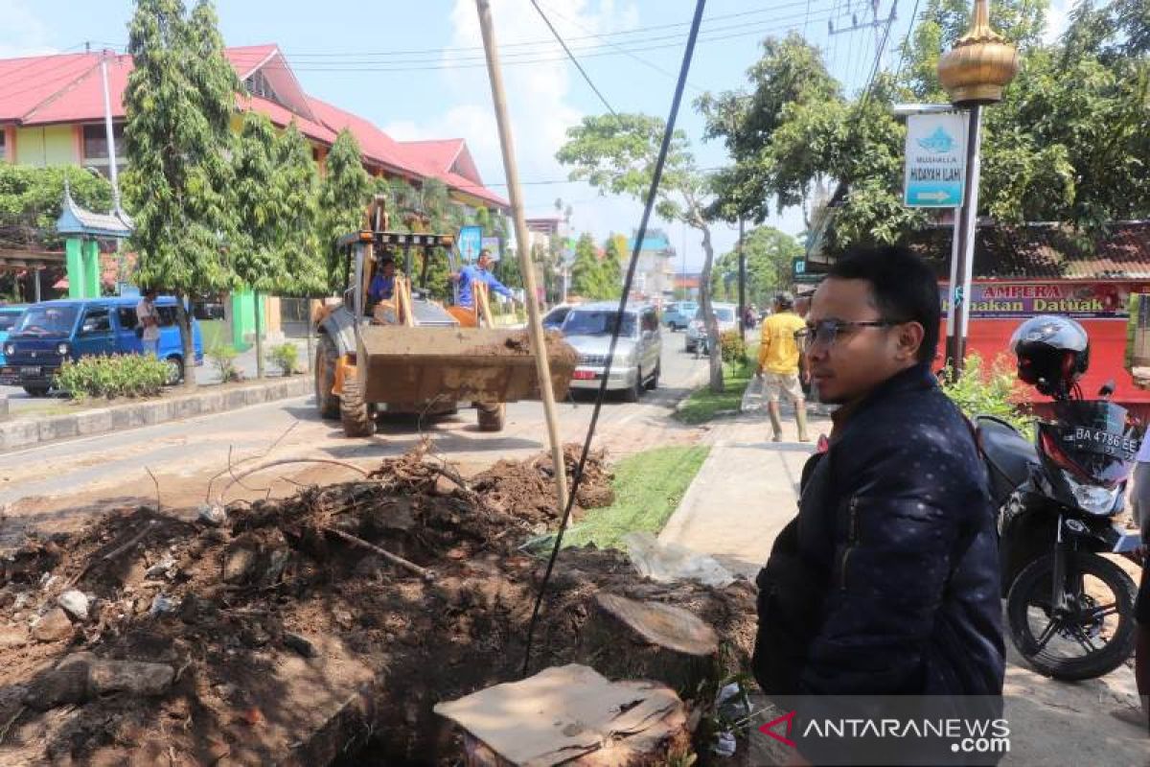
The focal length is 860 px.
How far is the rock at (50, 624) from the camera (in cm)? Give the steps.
Edges: (32, 627), (73, 627)
True size: about 19.1 cm
Apparent size = 73 - 32 = 41 px
Depth = focal length * true size / apparent size = 860 * 19.1 / 41 = 400.6 cm
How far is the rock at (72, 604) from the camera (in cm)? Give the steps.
Edges: (57, 597), (89, 615)
True size: about 17.5 cm
Apparent size = sqrt((89 - 57)^2 + (615 - 597)^2) = 37 px
Depth = focal length * true size / apparent size = 860 * 17.5 / 37 = 406.8 cm
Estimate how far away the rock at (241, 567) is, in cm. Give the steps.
Edges: (251, 550), (225, 579)
True size: about 20.0 cm
Apparent size = sqrt((251 - 225)^2 + (579 - 550)^2) = 39 px
Depth = focal length * true size / apparent size = 860 * 20.0 / 39 = 441.0 cm
